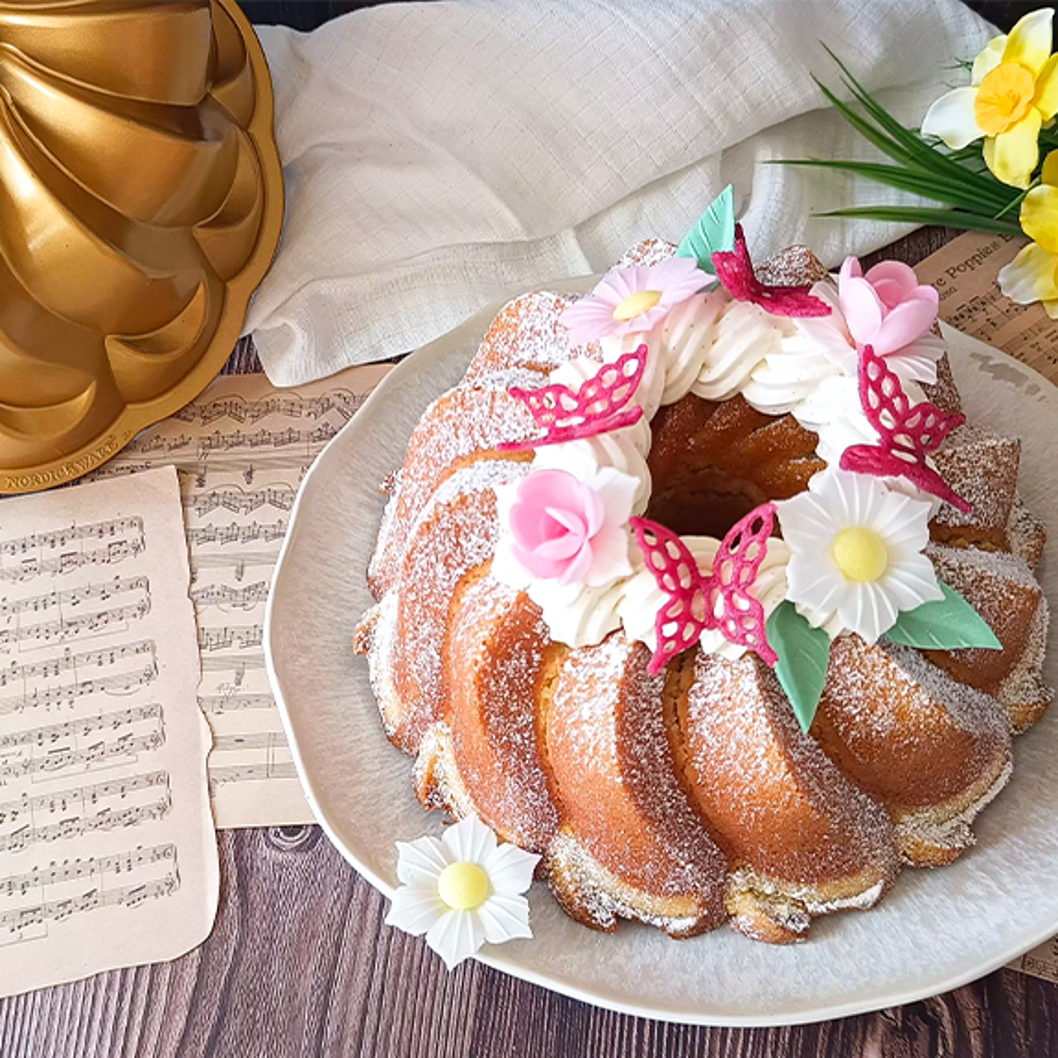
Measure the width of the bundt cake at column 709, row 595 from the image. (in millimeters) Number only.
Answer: 214
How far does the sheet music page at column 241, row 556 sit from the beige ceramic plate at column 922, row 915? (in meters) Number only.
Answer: 0.29
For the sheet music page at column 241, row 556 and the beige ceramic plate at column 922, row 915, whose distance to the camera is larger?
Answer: sheet music page
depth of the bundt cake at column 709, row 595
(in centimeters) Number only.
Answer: 59
